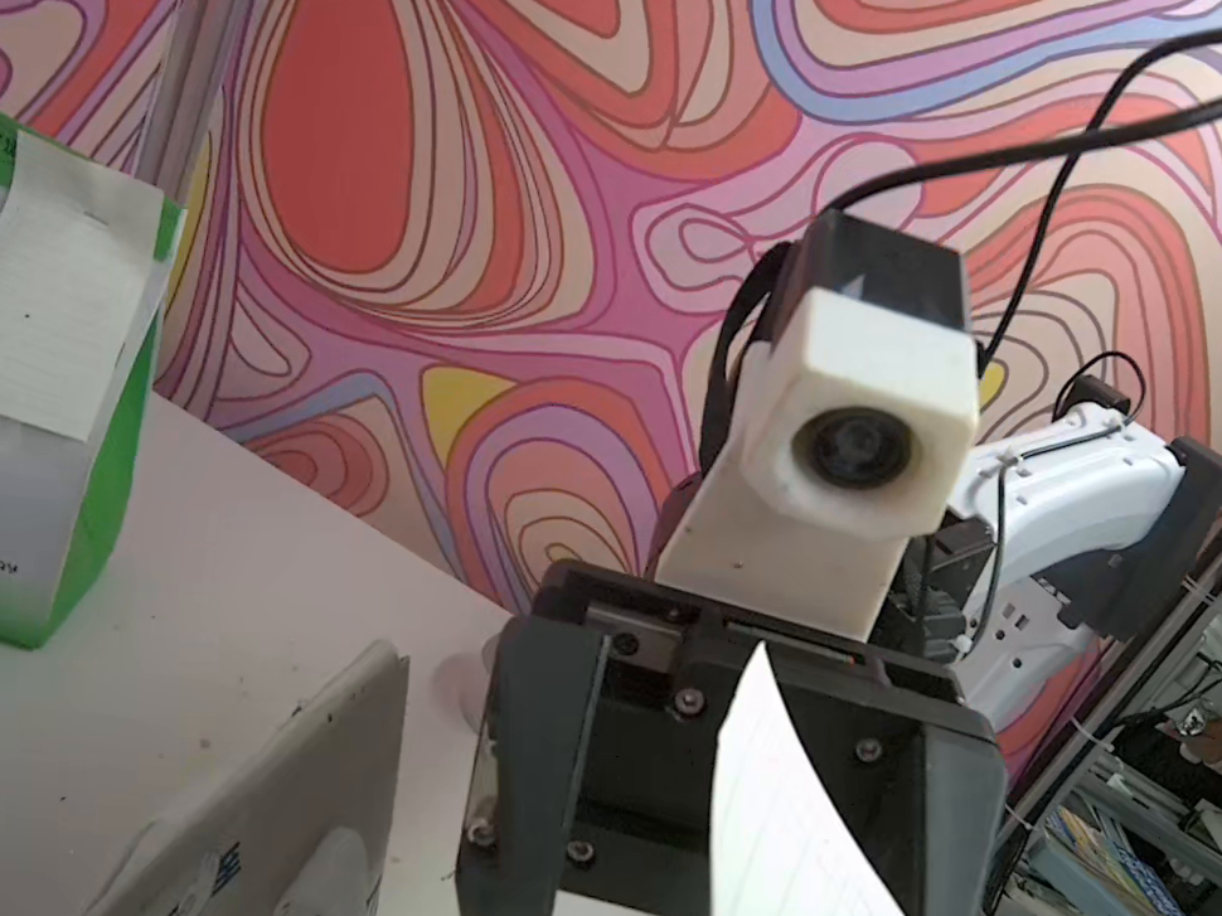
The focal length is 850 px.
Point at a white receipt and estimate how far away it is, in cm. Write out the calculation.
Position in the image: (61, 271)
Endpoints: (8, 416), (102, 166)
Apparent size = √((102 − 8)² + (416 − 166)²) = 267 px
Real size ≈ 13.7 cm
Distance from the camera = focal length × real size / apparent size = 850 × 13.7 / 267 = 43.6 cm
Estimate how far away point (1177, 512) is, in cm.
46.7
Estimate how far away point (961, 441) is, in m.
0.146
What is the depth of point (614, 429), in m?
0.825
